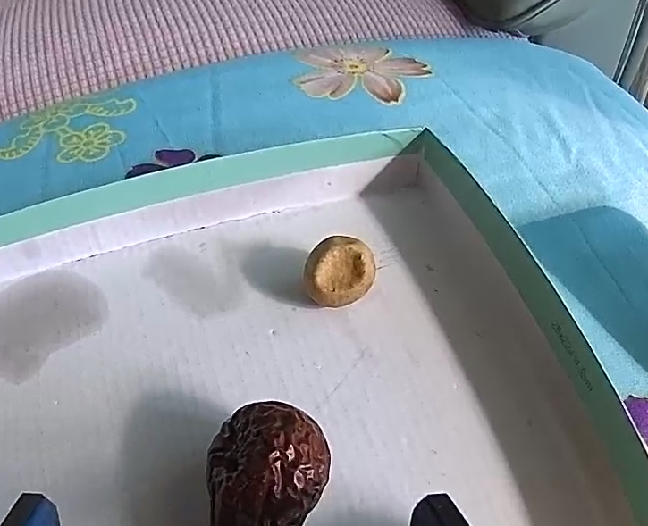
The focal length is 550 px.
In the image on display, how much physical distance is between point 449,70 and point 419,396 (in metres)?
0.232

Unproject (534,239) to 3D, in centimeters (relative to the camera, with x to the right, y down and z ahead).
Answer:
(9.3, -1.3, 23.0)

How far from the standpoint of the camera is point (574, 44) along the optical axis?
0.466 m

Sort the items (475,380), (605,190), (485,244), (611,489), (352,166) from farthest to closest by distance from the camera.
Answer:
(605,190) → (352,166) → (485,244) → (475,380) → (611,489)

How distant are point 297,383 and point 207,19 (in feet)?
1.023

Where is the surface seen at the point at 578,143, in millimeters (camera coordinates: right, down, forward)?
(145, -72, 284)

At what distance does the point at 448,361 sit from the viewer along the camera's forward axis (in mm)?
187

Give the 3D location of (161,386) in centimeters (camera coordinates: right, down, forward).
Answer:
(-5.4, 4.1, 17.5)

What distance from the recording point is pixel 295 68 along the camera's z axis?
0.321 metres

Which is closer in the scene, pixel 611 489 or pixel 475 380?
pixel 611 489

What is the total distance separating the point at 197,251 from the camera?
0.216m

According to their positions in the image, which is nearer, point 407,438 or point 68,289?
point 407,438

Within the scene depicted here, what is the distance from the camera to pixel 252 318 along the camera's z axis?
195mm

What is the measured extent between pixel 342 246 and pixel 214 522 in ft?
0.331

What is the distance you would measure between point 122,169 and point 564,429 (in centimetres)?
22.3

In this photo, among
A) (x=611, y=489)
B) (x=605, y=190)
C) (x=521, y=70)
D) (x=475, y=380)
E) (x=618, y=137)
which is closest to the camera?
(x=611, y=489)

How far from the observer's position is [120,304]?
7.79 inches

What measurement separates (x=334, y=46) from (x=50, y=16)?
24.1cm

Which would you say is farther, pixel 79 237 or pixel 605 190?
pixel 605 190

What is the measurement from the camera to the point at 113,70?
0.348 metres

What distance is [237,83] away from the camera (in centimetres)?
30.6

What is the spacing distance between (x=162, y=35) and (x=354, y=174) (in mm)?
226

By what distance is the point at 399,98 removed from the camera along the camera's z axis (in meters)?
0.300
